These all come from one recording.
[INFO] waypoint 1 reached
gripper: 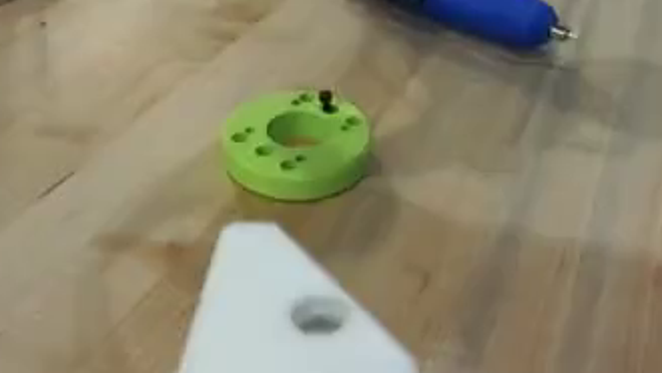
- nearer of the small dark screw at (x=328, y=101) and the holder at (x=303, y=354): The holder.
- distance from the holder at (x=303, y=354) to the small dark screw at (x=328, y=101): 347 millimetres.
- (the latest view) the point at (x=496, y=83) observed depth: 523 millimetres.
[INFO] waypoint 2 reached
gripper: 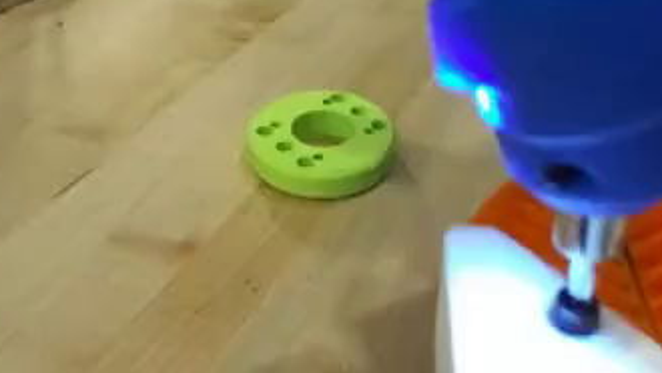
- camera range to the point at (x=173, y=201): 420 millimetres.
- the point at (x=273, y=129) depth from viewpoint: 442 millimetres.
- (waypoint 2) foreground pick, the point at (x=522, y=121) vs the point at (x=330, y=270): The point at (x=522, y=121).
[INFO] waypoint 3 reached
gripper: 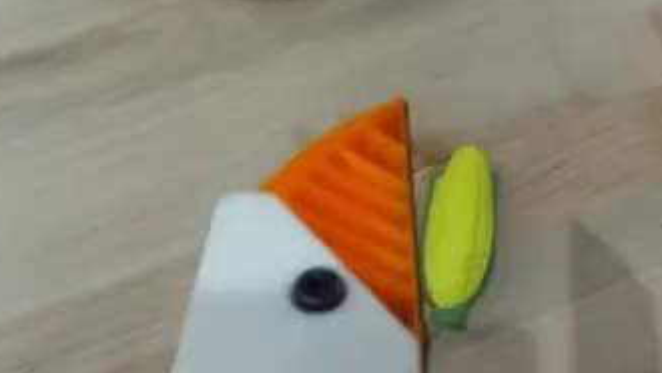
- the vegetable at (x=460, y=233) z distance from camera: 363 millimetres.
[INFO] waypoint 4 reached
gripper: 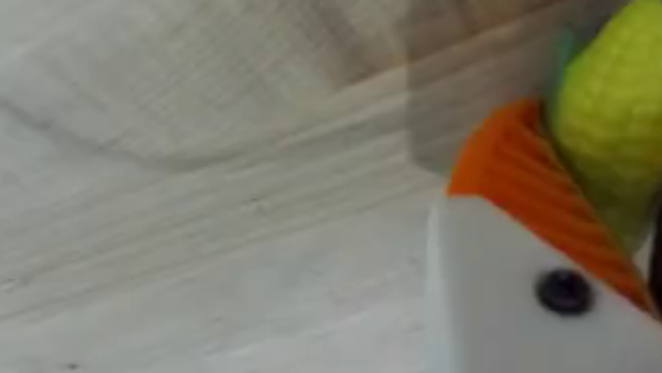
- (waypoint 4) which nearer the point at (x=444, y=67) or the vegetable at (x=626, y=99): The vegetable at (x=626, y=99).
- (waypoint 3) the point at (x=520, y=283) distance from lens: 382 millimetres.
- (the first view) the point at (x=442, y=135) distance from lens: 474 millimetres.
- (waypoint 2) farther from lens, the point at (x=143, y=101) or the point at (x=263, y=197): The point at (x=143, y=101).
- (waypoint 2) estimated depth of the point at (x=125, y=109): 487 millimetres.
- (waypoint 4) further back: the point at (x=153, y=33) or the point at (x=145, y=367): The point at (x=145, y=367).
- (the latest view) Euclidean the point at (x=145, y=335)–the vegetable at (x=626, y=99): 197 millimetres.
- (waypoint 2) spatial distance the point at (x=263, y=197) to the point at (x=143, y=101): 128 millimetres.
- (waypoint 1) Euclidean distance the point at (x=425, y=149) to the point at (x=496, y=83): 101 millimetres.
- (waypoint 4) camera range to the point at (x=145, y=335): 287 millimetres.
